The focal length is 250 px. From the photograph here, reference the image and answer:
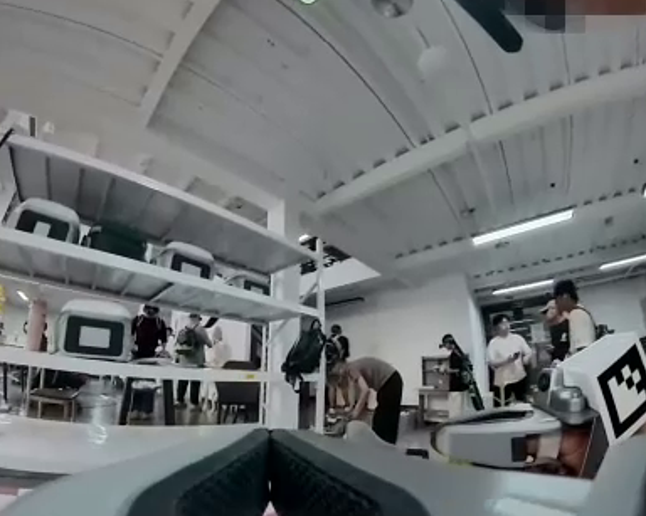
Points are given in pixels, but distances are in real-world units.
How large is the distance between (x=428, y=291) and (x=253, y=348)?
3.623m

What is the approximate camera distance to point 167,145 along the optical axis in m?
1.757

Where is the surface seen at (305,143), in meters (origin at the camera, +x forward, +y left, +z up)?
(2.279, 0.132, 1.039)

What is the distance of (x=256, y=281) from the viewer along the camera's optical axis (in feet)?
5.475

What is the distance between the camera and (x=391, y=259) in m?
4.364

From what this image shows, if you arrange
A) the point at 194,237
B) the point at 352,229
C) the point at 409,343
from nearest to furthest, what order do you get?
the point at 194,237, the point at 352,229, the point at 409,343

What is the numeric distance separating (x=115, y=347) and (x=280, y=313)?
3.521 ft

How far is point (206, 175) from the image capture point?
212.2 cm

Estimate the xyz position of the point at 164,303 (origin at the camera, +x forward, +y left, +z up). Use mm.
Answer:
(1403, 1013, -268)

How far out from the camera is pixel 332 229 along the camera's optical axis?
3.253 meters

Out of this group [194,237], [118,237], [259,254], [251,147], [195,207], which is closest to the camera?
[118,237]

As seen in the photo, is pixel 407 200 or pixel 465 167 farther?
pixel 407 200

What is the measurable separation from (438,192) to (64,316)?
132.69 inches

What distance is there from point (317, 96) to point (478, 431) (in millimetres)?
2189

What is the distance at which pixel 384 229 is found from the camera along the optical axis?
3.670 metres

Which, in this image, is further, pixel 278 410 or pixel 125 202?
pixel 278 410

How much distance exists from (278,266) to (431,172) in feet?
6.101

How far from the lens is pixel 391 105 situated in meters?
1.958

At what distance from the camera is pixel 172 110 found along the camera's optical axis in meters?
1.736

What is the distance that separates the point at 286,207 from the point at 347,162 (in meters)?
0.742

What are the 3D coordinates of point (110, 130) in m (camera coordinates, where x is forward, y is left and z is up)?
(1.464, 1.530, 1.070)

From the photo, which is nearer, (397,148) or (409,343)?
(397,148)

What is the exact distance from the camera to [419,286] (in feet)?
17.289
